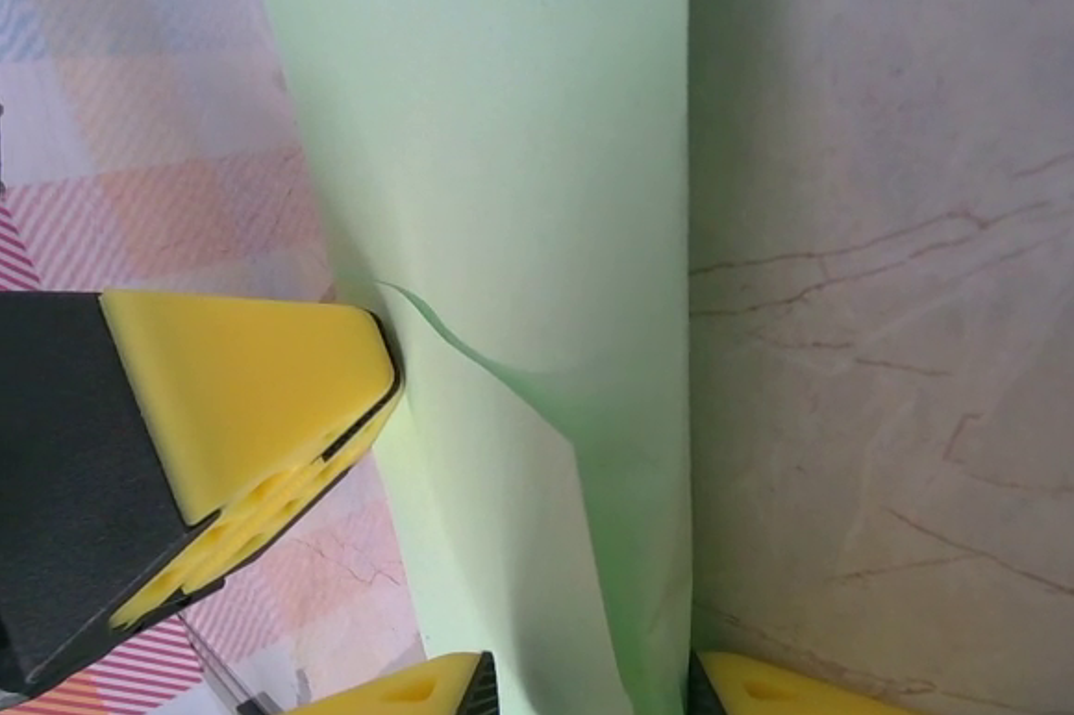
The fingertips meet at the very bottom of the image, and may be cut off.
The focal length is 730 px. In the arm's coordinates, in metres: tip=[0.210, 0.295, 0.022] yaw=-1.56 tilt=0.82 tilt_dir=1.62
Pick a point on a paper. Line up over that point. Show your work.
Paper: pixel (493, 115)
Where the gripper would land: (603, 676)
Offset right in the image ≈ -0.018 m
Offset up in the image ≈ 0.066 m
Image right, in the arm's axes = (cos(yaw), sin(yaw)) = (cos(-1.56), sin(-1.56)) = (0.011, -1.000)
Image up, in the arm's axes = (-sin(yaw), cos(yaw)) = (1.000, 0.011)
Move = offset right · image right + offset up · image up = -0.018 · (0.011, -1.000) + 0.066 · (1.000, 0.011) = (0.066, 0.019) m
Target = tip + move = (0.210, 0.295) + (0.066, 0.019) = (0.276, 0.314) m
Length of the move = √(0.066² + 0.019²) = 0.069 m
Already lined up (within 0.02 m)? 0.069 ≥ 0.02, so no
